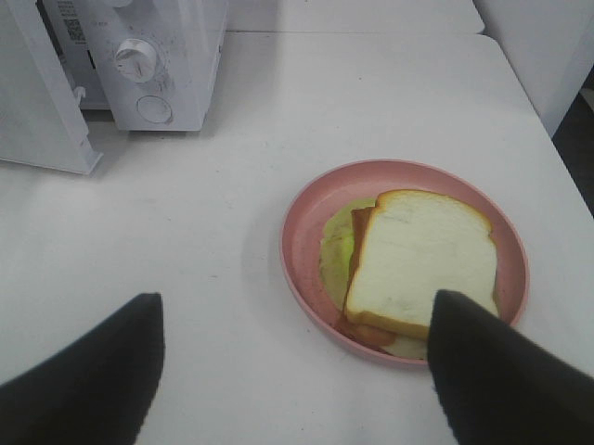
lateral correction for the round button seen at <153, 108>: left
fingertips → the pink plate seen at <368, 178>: 35.8 centimeters
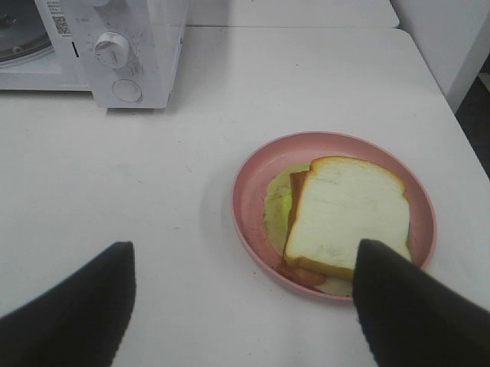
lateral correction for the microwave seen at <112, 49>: left
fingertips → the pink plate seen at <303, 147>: 35.8 centimeters
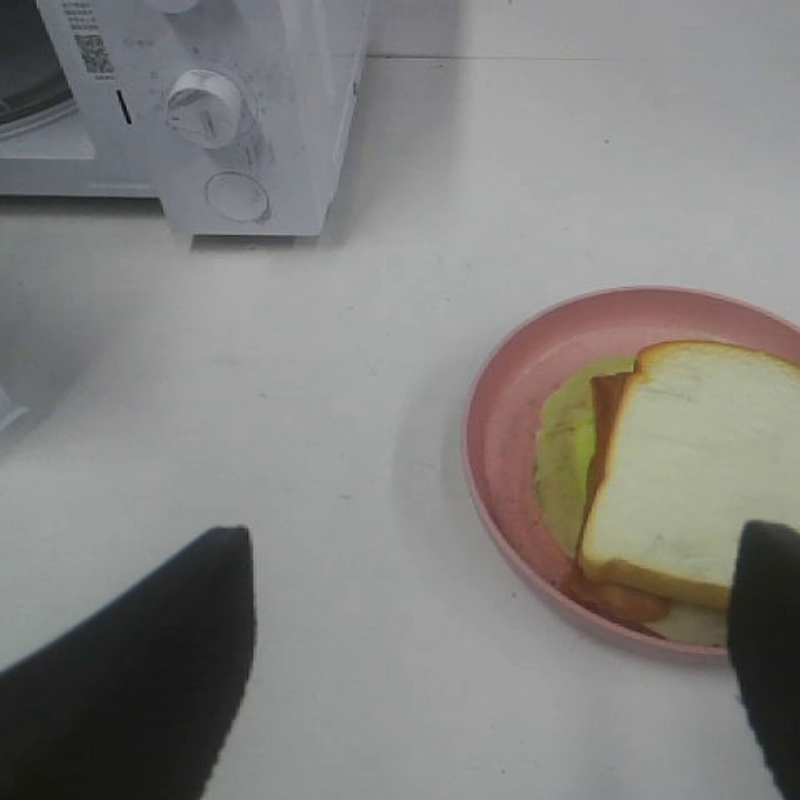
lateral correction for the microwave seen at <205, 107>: left
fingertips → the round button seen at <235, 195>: 42.0 centimeters
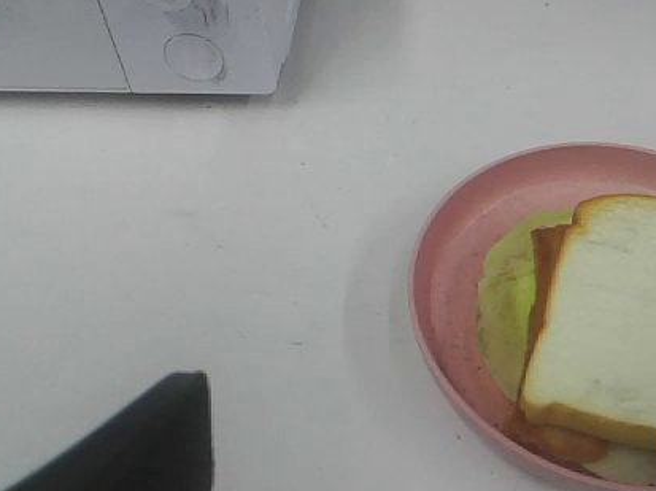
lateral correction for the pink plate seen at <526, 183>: right
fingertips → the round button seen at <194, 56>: 42.0 centimeters
